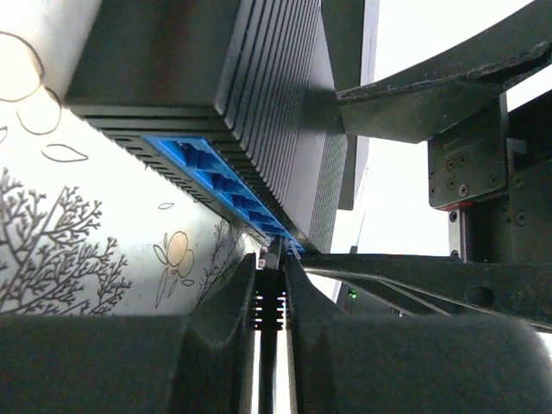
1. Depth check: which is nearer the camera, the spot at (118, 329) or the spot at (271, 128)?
The spot at (118, 329)
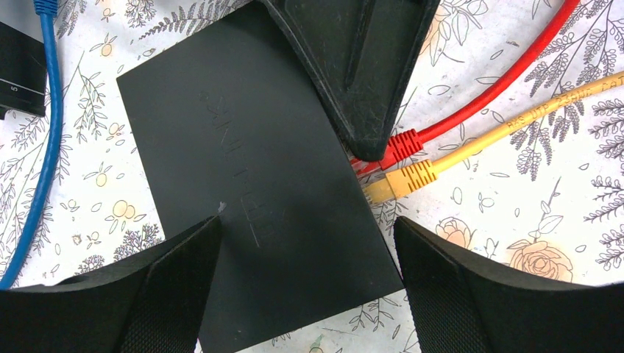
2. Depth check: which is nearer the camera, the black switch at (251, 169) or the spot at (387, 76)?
The spot at (387, 76)
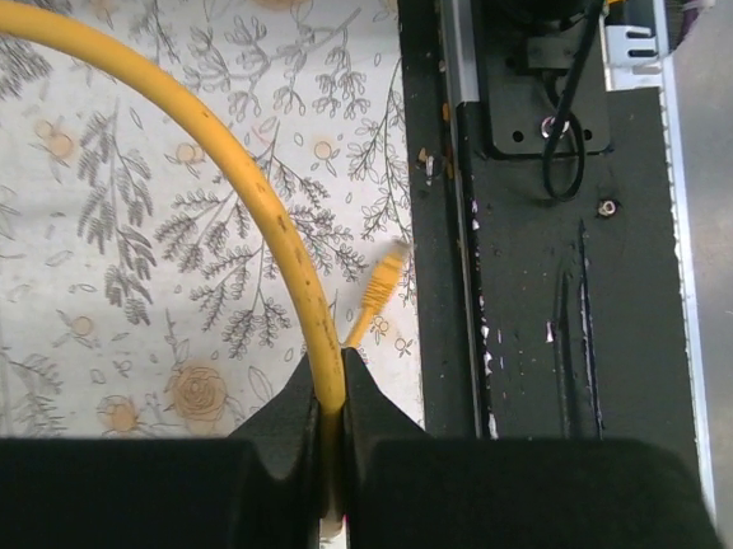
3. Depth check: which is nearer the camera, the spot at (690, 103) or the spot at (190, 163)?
The spot at (190, 163)
